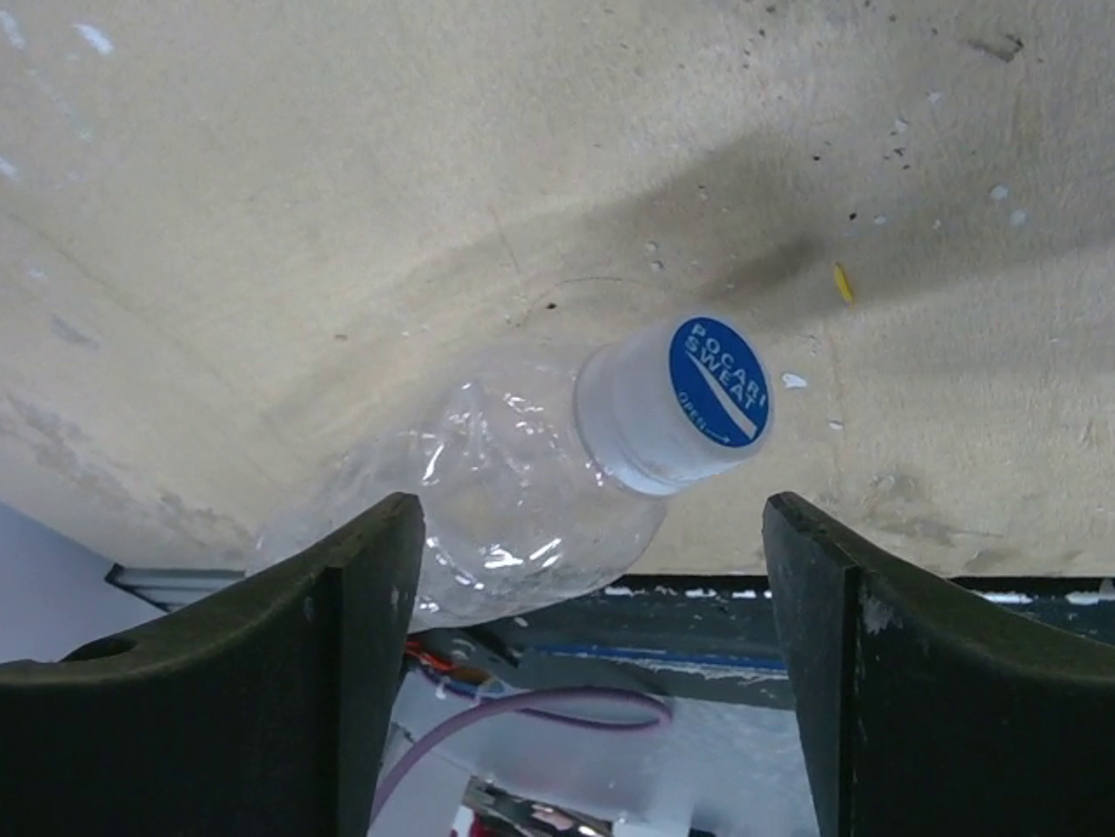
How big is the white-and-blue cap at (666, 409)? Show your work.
Actual size ≈ 3.6 cm
Edge pixels: (587, 449), (760, 362)
Size in pixels = √((760 - 587)² + (449 - 362)²) = 194 px
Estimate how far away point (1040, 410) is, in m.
0.159
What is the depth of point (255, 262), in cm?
19.8
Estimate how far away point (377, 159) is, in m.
0.156
